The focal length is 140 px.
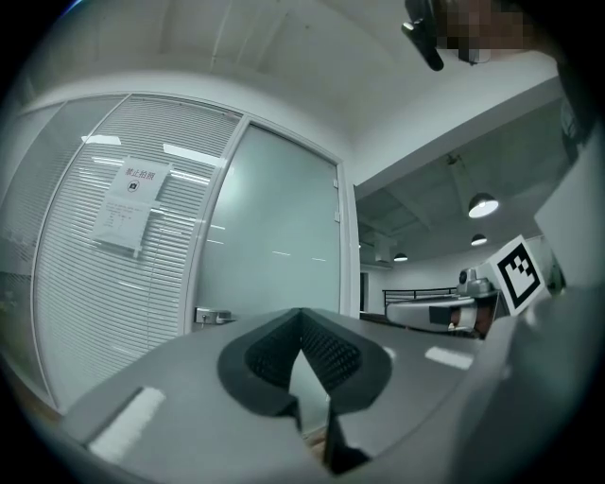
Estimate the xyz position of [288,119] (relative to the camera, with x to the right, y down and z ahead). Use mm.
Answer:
(-120, -1050, 1020)

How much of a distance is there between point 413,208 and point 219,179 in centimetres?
426.6

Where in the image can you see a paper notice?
(132, 202)

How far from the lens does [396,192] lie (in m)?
2.842

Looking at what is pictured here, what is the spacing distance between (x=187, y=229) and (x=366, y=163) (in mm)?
1445

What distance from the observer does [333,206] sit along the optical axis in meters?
1.062

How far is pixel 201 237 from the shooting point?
1.829 feet

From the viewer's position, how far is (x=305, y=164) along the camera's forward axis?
1.029m

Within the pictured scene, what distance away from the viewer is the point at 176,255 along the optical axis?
48.4 cm

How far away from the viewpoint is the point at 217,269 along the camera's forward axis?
0.598 metres

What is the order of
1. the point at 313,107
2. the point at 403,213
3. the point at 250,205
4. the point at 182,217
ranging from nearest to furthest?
the point at 182,217
the point at 250,205
the point at 313,107
the point at 403,213

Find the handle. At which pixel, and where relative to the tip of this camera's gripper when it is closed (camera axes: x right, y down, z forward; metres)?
[214,315], offset (-0.403, 0.282, 0.425)

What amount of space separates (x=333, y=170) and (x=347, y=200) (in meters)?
0.328

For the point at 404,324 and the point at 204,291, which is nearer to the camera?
the point at 404,324

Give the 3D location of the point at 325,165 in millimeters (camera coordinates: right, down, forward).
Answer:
(199, -645, 1144)

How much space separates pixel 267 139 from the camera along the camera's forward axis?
90.6cm

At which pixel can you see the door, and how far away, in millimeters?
(278,236), 788 millimeters

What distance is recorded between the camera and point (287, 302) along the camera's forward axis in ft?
2.388

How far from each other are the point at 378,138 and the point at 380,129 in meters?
0.118

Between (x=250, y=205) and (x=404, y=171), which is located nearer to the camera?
(x=250, y=205)
